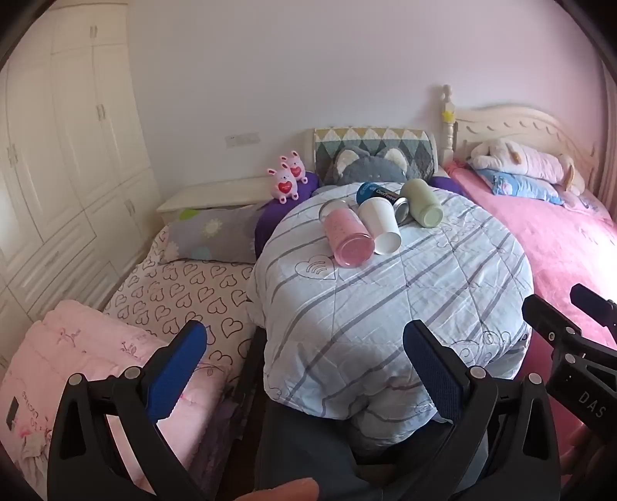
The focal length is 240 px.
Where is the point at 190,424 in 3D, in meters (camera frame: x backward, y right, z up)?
(-0.418, -0.273, -0.416)

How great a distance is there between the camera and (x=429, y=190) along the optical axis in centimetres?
45.8

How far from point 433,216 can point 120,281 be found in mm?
2019

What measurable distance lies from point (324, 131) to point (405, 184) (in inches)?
36.77

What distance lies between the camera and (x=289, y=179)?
0.964 m

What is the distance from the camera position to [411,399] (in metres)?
0.257

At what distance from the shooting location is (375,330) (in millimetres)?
286

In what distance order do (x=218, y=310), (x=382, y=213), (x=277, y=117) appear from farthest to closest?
(x=277, y=117) → (x=218, y=310) → (x=382, y=213)

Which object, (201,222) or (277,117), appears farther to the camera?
(277,117)

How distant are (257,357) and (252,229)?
0.596 metres

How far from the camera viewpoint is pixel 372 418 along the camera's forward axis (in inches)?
13.01

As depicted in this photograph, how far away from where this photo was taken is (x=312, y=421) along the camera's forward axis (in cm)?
35.9

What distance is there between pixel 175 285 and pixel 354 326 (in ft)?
3.454

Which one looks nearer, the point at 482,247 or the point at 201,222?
the point at 482,247

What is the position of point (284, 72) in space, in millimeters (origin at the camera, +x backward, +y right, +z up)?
(-1144, -113, 1112)

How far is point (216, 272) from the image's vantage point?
1112mm

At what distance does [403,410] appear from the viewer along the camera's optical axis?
268mm

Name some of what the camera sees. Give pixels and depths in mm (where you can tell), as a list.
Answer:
- pale green cup [422,202]: 441 mm
- wardrobe [66,155]
- blue can [380,194]
- pink cup [346,234]: 358 mm
- striped quilt [405,301]: 316 mm
- heart-print sheet [185,293]: 1018 mm
